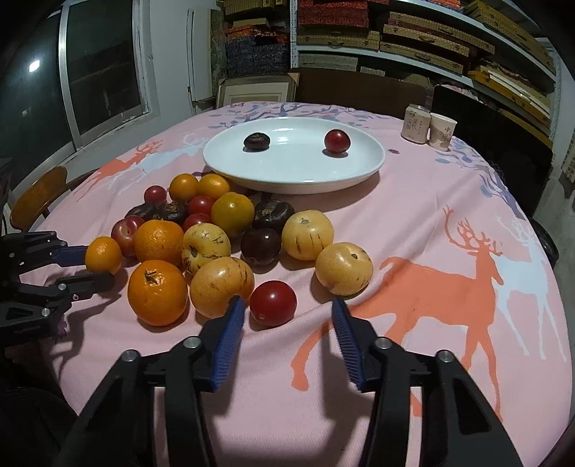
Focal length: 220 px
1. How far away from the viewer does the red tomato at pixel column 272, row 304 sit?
Approx. 0.127m
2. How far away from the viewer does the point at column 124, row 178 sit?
Approx. 0.306m
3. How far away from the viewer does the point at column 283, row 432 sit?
Approx. 0.088m
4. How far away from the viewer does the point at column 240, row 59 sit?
Approx. 1.253m
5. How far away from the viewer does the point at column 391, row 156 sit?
Approx. 0.343m
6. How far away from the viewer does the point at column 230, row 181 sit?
Approx. 0.228m
